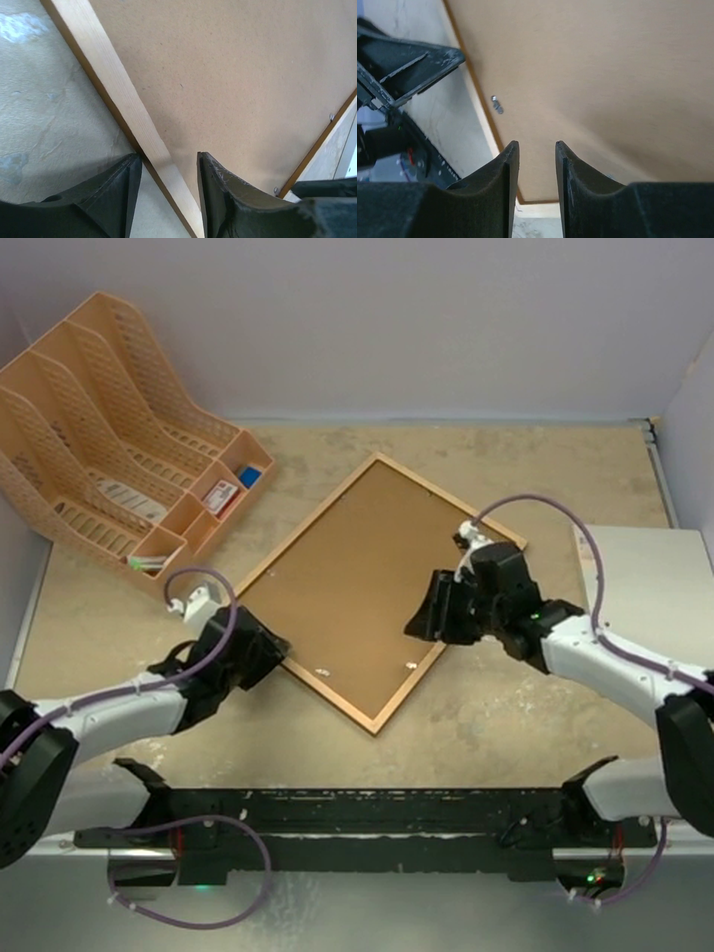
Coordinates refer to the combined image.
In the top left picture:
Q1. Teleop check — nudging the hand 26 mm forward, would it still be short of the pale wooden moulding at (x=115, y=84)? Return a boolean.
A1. False

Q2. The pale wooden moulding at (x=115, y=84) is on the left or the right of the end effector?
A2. For the pale wooden moulding at (x=115, y=84), it's left.

